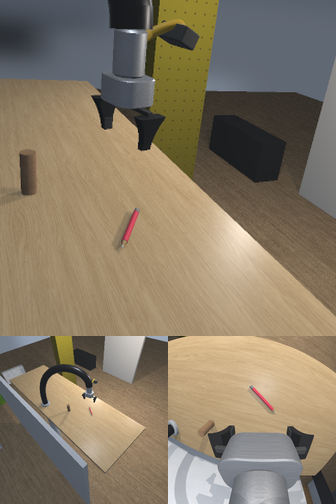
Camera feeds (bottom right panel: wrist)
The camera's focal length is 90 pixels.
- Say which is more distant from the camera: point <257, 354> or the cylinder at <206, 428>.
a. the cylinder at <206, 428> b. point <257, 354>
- a.
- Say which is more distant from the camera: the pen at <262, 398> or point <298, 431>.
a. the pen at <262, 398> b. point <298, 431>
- a.
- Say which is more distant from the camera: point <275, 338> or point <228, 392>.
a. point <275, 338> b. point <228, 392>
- a.
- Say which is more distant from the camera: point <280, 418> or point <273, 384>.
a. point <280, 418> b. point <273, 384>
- a.
